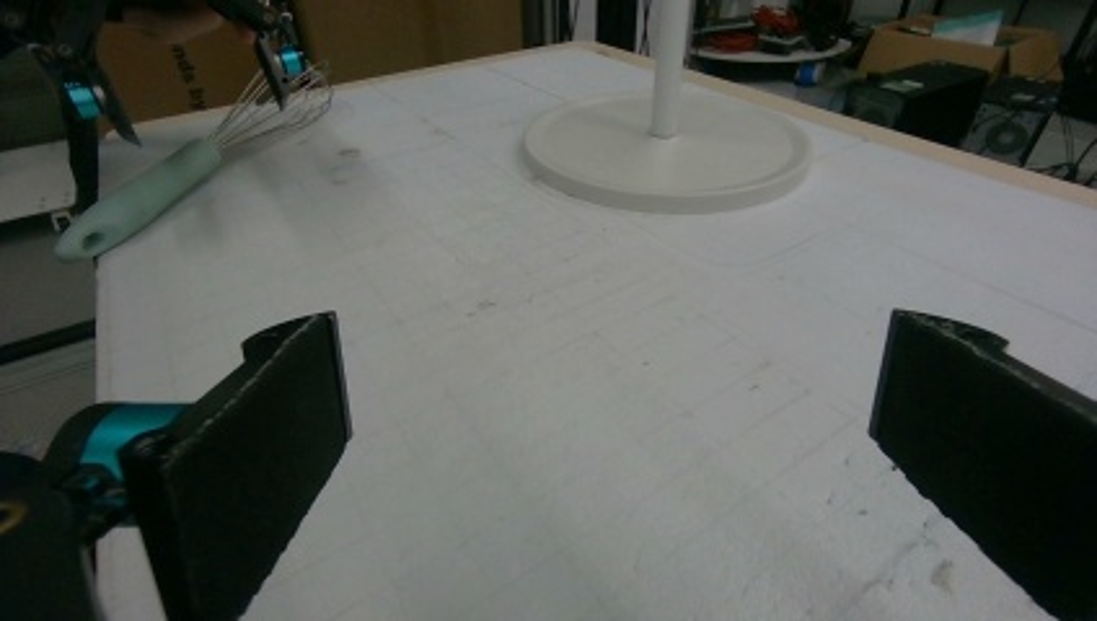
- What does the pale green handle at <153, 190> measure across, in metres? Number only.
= 0.026
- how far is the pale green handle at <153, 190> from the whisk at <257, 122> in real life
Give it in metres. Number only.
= 0.173
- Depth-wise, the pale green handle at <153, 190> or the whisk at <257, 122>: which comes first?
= pale green handle
